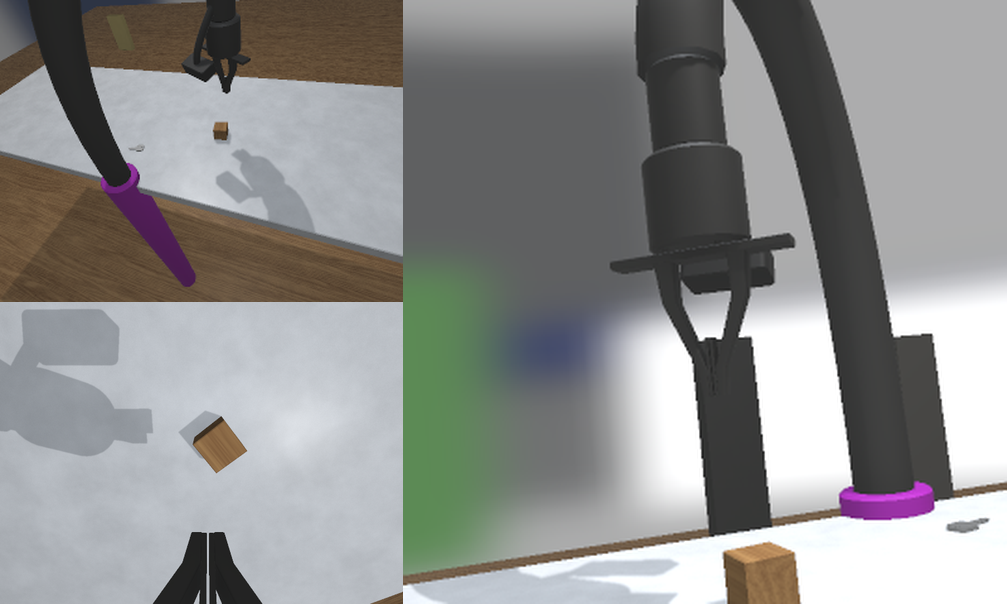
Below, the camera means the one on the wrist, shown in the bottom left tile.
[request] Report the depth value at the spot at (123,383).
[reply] 20.2 centimetres
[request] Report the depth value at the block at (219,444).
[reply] 18.1 centimetres
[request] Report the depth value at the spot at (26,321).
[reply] 18.9 centimetres
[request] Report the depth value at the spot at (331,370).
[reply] 19.5 centimetres
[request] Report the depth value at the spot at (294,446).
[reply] 21.6 centimetres
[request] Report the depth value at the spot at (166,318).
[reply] 18.6 centimetres
